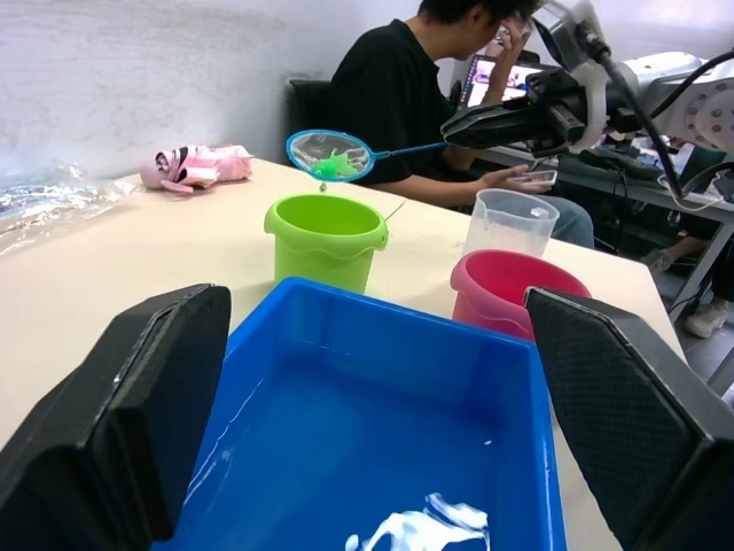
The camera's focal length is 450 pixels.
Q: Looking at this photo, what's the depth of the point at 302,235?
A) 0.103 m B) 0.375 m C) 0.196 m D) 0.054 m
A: B
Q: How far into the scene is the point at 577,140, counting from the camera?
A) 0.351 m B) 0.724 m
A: A
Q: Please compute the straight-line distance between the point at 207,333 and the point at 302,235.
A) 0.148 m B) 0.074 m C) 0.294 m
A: C
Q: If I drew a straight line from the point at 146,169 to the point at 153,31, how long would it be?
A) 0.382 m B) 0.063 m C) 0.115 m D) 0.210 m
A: D
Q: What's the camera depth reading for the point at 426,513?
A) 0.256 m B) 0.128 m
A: A
